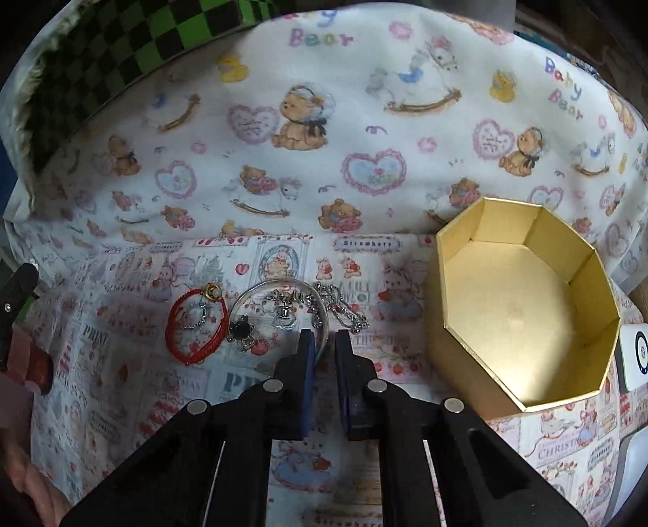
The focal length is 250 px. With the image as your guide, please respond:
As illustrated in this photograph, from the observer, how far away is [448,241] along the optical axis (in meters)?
0.123

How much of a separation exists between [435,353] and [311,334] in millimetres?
60

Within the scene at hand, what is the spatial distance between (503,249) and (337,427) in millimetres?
154

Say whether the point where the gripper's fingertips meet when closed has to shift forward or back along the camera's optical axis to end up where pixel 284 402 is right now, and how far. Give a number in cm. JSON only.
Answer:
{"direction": "back", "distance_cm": 5.7}

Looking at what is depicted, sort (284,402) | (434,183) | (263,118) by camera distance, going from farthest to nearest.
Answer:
(434,183) > (263,118) > (284,402)

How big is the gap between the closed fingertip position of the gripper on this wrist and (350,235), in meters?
0.074

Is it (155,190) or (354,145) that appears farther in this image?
(155,190)

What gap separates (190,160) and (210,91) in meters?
0.050

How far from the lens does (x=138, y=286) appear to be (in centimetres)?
16.8

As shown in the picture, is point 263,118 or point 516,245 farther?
point 516,245

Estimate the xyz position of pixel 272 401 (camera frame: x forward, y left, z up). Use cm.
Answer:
(7.0, 1.7, -4.1)

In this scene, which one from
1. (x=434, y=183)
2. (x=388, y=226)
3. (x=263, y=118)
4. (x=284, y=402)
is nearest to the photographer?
(x=284, y=402)

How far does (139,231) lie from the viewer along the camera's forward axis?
18.7 centimetres

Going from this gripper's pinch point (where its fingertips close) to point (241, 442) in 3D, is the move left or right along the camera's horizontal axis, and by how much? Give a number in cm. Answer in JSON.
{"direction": "left", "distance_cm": 2.3}

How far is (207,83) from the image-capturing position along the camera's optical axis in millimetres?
86

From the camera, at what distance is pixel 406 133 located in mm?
108

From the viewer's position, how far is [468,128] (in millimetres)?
98

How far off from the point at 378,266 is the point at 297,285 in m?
0.051

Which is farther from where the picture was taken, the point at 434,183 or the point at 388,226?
the point at 388,226

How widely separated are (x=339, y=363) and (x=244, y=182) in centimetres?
11.9

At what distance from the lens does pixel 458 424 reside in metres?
0.056

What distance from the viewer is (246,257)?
17.0cm

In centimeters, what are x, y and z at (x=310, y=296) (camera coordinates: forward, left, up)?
(14.7, 0.8, -1.4)

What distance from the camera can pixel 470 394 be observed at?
9.0cm

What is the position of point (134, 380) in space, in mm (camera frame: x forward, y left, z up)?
(121, 130, -73)

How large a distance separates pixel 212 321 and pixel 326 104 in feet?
0.460

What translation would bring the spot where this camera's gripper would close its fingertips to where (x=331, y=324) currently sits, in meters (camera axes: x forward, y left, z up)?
(0.005, -0.003, 0.008)
